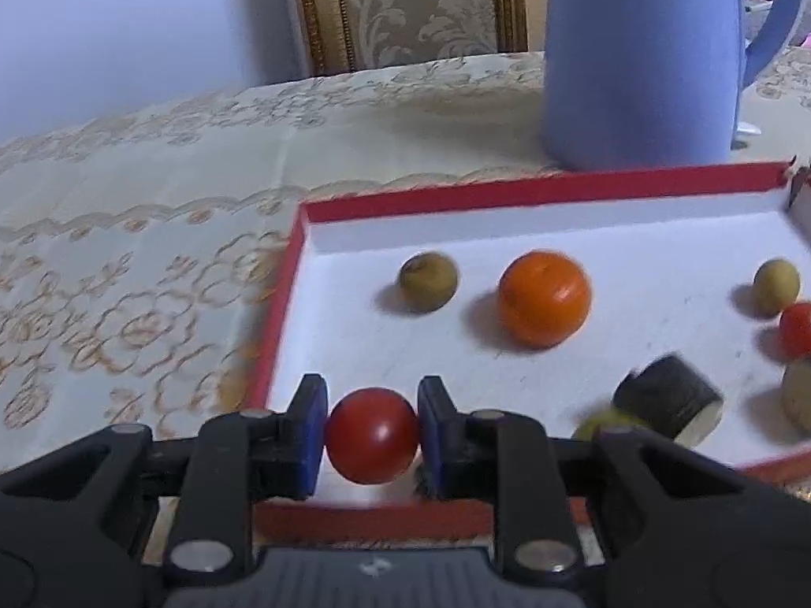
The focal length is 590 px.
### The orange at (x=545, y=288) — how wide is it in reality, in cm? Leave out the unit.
4.4

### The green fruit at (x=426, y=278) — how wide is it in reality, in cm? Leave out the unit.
2.9

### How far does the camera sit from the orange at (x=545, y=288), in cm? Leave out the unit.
24.9

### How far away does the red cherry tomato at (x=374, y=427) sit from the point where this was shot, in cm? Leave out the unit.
12.2

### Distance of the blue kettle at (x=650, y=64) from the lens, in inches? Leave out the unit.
13.0

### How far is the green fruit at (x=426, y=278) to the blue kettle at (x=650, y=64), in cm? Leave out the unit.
20.4

